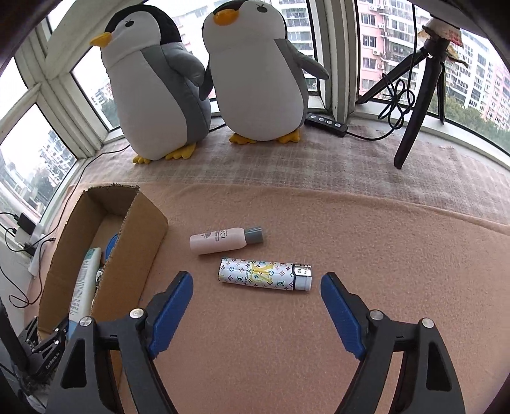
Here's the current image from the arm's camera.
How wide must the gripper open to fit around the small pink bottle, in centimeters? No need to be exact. Around 2 centimeters.
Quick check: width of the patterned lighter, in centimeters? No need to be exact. Around 2 centimeters.
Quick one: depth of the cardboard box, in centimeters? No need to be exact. Around 26 centimeters.
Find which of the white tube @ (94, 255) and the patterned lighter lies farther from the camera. The white tube.
